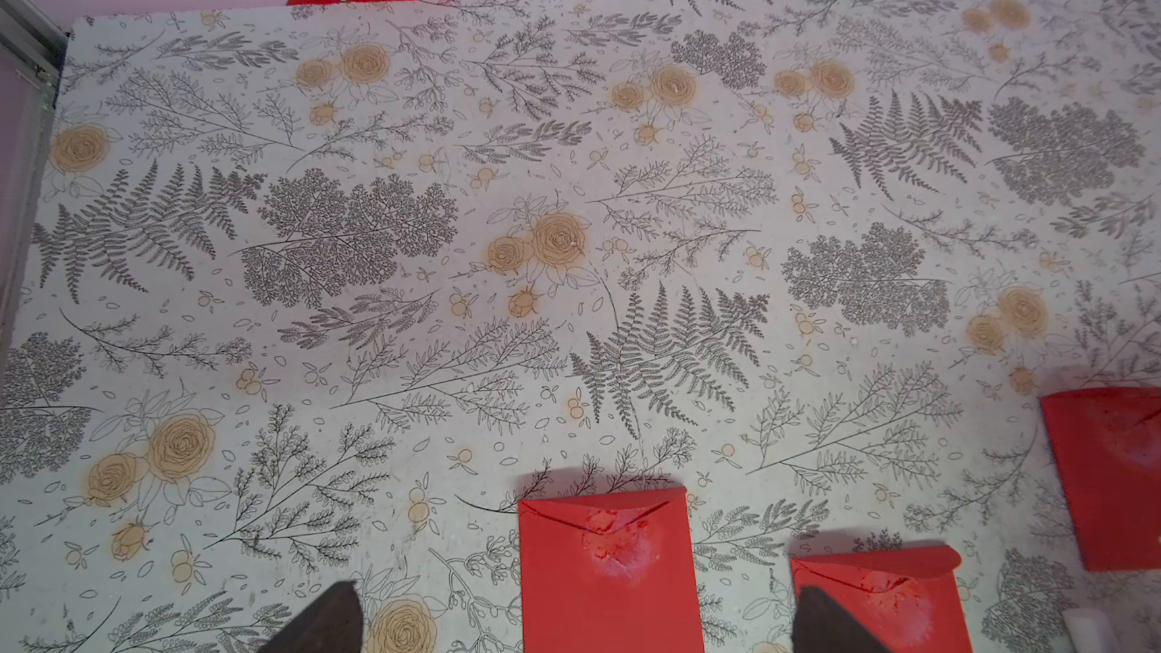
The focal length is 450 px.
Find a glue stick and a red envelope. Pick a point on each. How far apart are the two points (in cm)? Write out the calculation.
Glue stick: pixel (1088, 625), depth ≈ 27.5 cm
Red envelope: pixel (606, 560), depth ≈ 27.9 cm
Difference in the image plane ≈ 29.6 cm
Depth difference = 27.9 - 27.5 = 0.4 cm
Straight-line distance = √(difference in the image plane² + depth difference²) = √(29.6² + 0.4²) = 29.6 cm
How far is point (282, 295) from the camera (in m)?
0.318
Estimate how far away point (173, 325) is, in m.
0.310
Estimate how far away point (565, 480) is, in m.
0.294
